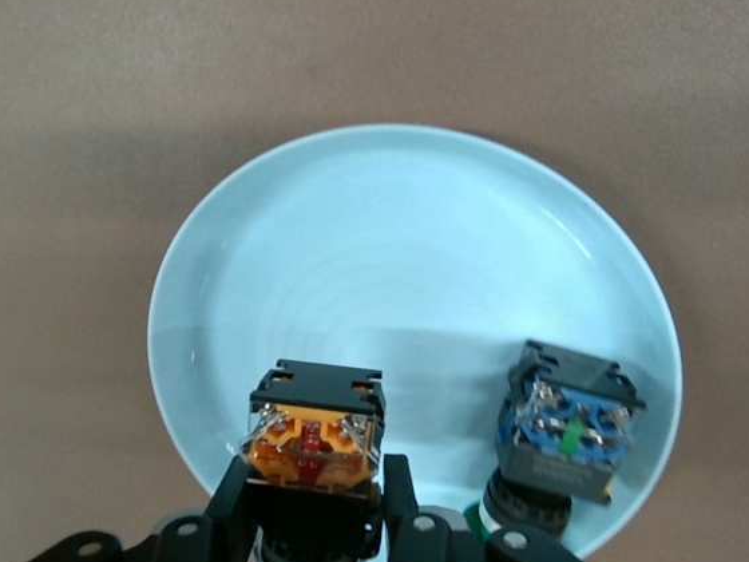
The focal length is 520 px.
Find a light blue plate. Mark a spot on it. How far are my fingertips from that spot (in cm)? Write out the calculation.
Where the fingertips would meet: at (320, 484), depth ≈ 16.4 cm
Light blue plate: at (407, 252), depth ≈ 17.9 cm
Ahead = object depth - fingertip depth = 17.9 - 16.4 = 1.5 cm
Right of the fingertips ≈ 2.9 cm
Down from the fingertips ≈ -7.5 cm
Distance = √(ahead² + right² + down²) = √(1.5² + 2.9² + (-7.5)²) = 8.2 cm
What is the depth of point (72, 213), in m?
0.208
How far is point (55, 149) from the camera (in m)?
0.200
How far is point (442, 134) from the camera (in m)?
0.150
